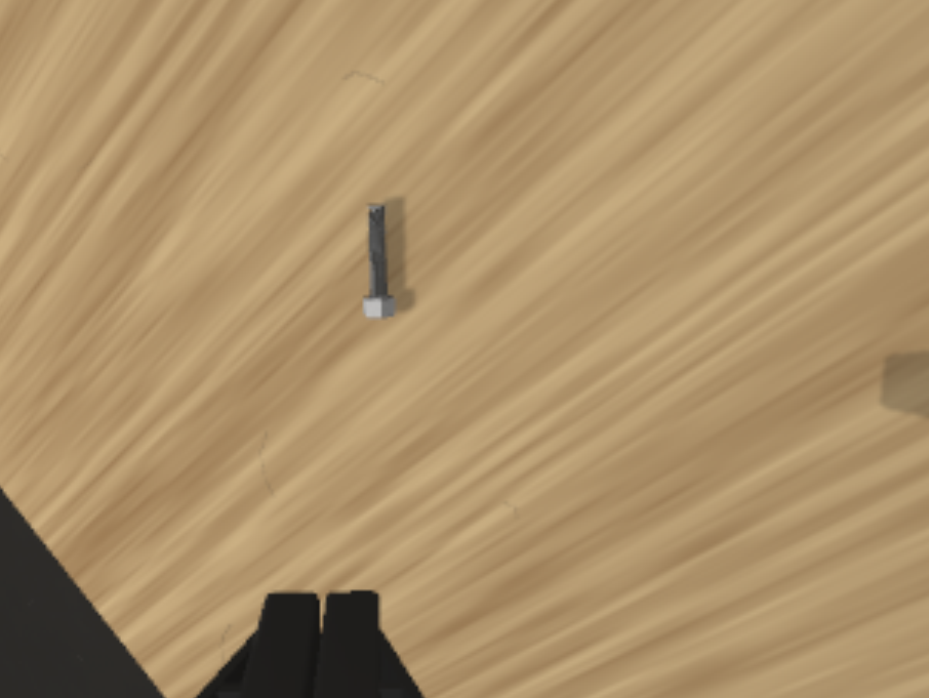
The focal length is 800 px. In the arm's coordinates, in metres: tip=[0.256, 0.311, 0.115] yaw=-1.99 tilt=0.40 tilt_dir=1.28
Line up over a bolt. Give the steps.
Bolt: at (376, 269)
Going straight down, the gripper lands at: (480, 437)
Error right in the image ≈ -0.027 m
Error up in the image ≈ 0.045 m
Image right, in the arm's axes = (cos(yaw), sin(yaw)) = (cos(-1.99), sin(-1.99)) = (-0.407, -0.913)
Image up, in the arm's axes = (-sin(yaw), cos(yaw)) = (0.913, -0.407)
Move = error right × image right + error up × image up = -0.027 × (-0.407, -0.913) + 0.045 × (0.913, -0.407) = (0.052, 0.006) m
Goal = tip + move = (0.256, 0.311) + (0.052, 0.006) = (0.308, 0.317) m
Length of the move = √(0.052² + 0.006²) = 0.052 m
Lined up already (within 0.02 m)? 0.052 ≥ 0.02, so no
